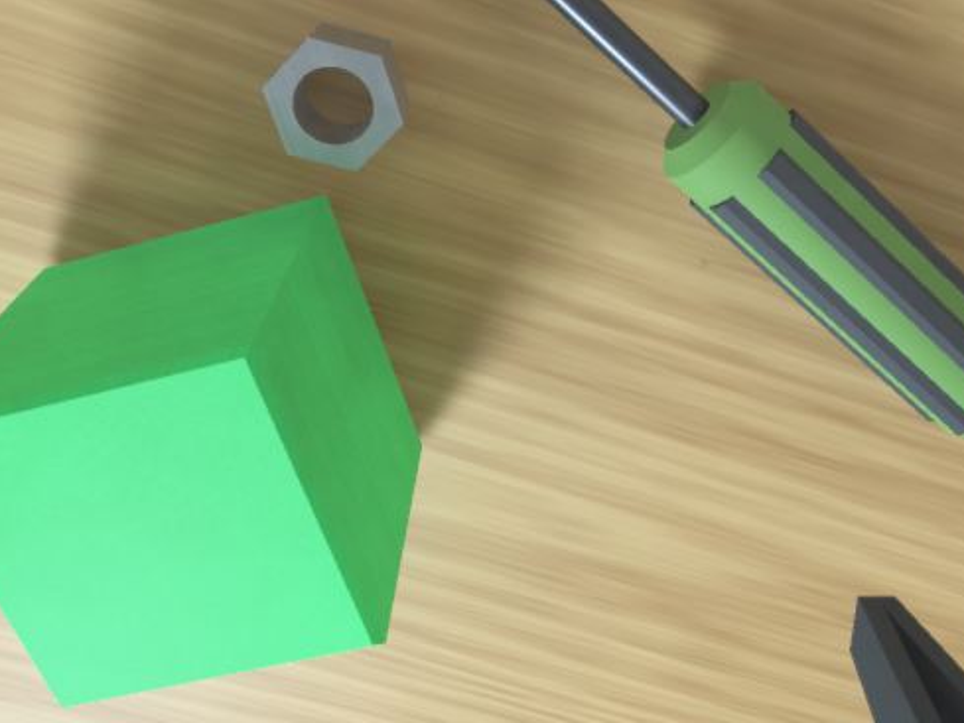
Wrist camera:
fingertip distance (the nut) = 92 mm
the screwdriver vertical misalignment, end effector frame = up 19 mm
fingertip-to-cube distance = 55 mm
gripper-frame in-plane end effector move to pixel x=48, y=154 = left 68 mm / up 16 mm
